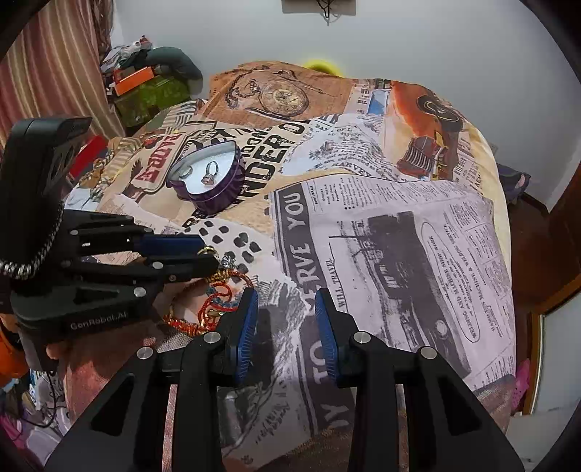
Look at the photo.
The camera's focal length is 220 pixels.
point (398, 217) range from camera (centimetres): 20.2
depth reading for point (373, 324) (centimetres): 14.1
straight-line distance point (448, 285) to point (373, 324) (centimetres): 9.5
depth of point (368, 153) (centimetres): 26.2
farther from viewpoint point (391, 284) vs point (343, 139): point (343, 139)
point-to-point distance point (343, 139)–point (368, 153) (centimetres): 6.4
